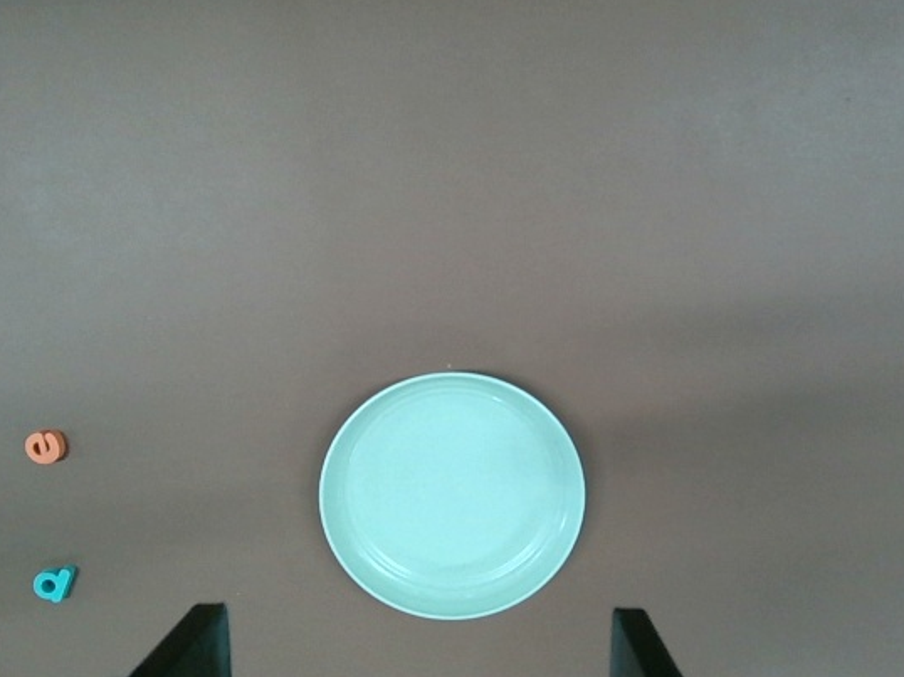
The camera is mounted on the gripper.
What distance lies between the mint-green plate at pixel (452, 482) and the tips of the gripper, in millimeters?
342mm

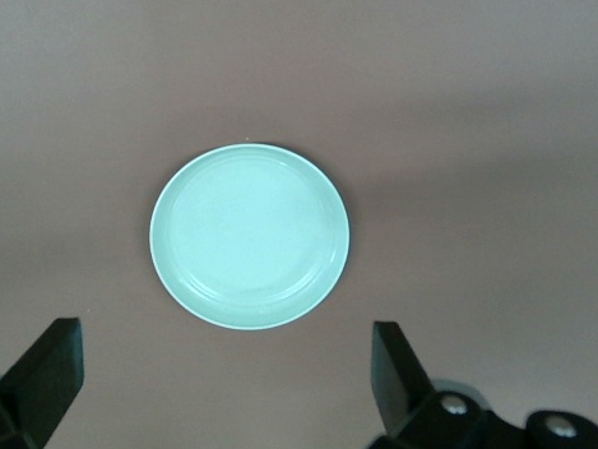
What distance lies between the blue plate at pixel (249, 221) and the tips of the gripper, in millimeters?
345mm

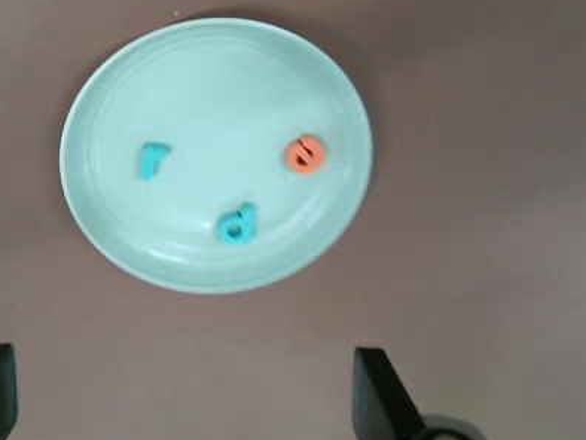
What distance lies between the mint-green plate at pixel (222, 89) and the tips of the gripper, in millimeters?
225mm

